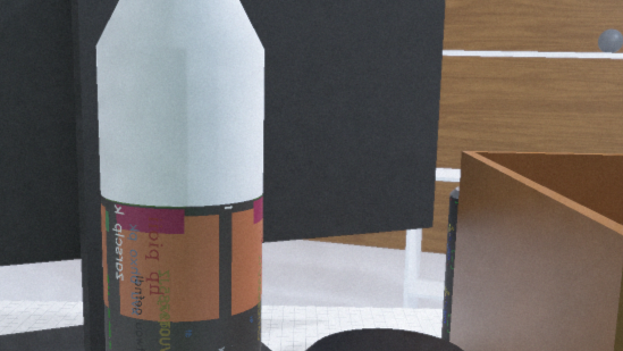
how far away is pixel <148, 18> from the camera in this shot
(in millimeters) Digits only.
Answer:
371
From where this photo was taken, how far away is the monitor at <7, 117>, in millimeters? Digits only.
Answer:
494
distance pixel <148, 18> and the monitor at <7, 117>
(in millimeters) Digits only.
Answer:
175
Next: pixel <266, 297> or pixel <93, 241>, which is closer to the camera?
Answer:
pixel <93, 241>
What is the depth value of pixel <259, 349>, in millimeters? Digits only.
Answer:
426
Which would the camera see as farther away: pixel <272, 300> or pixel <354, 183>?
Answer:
pixel <272, 300>
